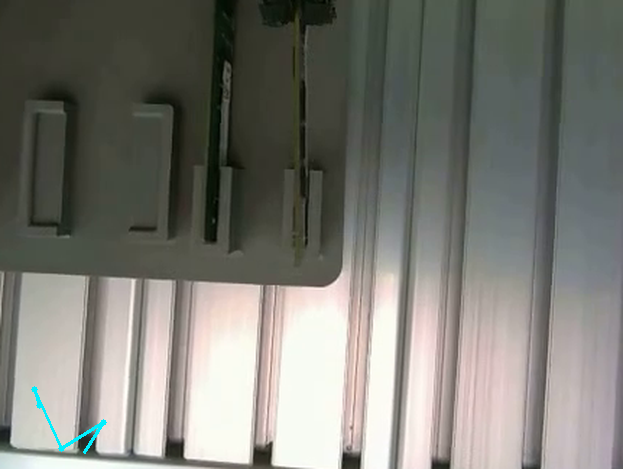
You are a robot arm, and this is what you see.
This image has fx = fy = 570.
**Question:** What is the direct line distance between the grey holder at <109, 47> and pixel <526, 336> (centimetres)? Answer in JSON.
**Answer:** {"value_cm": 22.6}

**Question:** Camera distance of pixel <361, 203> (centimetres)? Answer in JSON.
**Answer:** {"value_cm": 25.3}

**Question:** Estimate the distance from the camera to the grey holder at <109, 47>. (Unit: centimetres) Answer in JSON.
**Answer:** {"value_cm": 24.7}

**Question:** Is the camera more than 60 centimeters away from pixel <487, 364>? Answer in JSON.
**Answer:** {"value": false}

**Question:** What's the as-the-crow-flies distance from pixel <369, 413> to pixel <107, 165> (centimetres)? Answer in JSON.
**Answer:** {"value_cm": 16.0}

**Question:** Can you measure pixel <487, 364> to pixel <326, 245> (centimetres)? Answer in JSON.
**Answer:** {"value_cm": 9.0}

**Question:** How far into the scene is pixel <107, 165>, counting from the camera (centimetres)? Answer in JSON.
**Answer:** {"value_cm": 25.0}

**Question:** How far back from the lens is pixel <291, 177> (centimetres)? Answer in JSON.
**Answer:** {"value_cm": 24.4}

